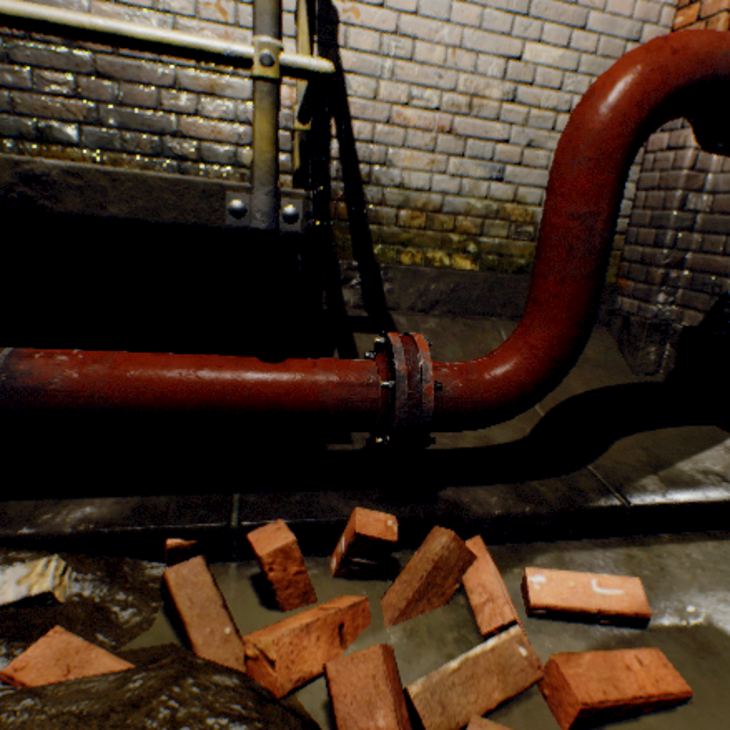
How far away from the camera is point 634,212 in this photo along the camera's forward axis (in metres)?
2.84

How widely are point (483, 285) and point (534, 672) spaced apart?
205cm

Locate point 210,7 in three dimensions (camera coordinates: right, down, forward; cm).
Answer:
(-63, -149, 239)

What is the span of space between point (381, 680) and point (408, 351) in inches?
32.5

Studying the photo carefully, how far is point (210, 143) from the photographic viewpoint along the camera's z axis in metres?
2.53

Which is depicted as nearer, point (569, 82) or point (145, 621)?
point (145, 621)

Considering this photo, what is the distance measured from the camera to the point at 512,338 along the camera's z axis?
5.36ft

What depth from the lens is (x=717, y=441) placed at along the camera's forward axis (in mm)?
2212

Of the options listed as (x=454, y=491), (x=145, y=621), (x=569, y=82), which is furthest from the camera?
(x=569, y=82)

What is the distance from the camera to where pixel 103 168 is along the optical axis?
1253 mm

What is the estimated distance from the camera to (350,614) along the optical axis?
124cm

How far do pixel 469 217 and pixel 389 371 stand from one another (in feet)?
5.25

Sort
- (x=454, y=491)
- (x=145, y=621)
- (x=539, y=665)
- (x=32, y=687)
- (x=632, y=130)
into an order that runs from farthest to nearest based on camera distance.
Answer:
(x=454, y=491) > (x=632, y=130) > (x=145, y=621) > (x=539, y=665) > (x=32, y=687)

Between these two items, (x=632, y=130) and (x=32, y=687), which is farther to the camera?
(x=632, y=130)

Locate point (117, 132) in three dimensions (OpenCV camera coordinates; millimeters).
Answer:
(-1045, -993, 2473)

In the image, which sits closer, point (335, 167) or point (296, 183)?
point (296, 183)

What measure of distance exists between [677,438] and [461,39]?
210cm

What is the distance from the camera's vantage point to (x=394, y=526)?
1.43 m

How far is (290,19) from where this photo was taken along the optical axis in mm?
2440

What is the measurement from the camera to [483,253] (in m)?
2.87

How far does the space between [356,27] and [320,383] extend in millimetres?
1852

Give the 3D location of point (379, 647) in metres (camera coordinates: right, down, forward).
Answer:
(0.03, 0.55, 1.01)

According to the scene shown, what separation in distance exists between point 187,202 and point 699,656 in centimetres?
166
